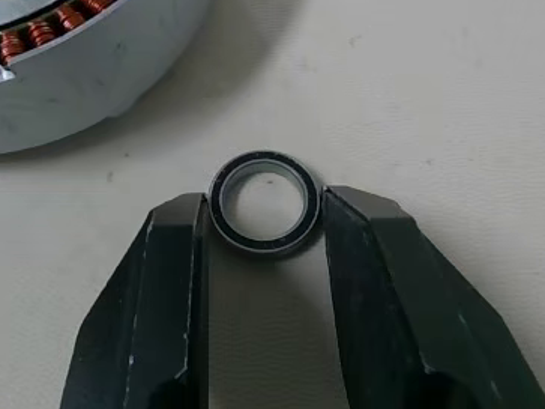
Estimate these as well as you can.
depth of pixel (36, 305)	10.0 cm
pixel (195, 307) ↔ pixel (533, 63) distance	8.7 cm
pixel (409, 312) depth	7.1 cm
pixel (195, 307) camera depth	6.7 cm
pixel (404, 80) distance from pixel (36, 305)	8.1 cm
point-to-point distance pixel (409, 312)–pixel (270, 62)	6.7 cm
